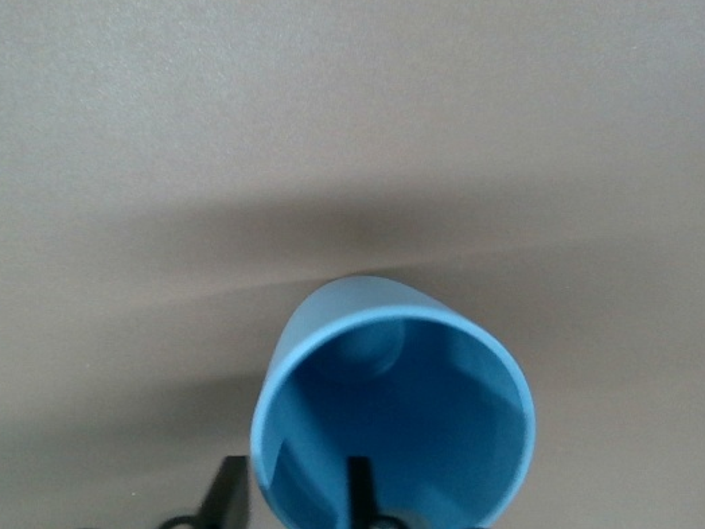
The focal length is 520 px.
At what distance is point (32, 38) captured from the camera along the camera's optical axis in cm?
19.4

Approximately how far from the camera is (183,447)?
250 millimetres

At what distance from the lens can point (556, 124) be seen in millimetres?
236

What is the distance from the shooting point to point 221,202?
222 mm

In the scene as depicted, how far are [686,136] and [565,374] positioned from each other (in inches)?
4.97

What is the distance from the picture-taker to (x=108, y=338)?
22.9 centimetres

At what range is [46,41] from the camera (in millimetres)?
195

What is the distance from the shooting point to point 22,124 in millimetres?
201

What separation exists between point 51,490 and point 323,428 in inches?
6.08

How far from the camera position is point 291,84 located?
0.214 meters

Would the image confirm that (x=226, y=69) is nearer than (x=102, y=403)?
Yes

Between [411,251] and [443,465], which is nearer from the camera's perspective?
[443,465]

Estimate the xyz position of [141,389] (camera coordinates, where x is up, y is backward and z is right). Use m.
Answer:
(-0.059, -0.238, -0.099)

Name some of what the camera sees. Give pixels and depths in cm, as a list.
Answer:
- cup [405,405]: 20.4 cm

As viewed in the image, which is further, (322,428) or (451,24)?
(451,24)

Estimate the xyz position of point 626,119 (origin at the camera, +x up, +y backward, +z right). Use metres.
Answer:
(0.065, -0.241, 0.123)

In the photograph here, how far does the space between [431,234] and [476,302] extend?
42mm

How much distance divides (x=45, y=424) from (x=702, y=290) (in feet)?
1.090
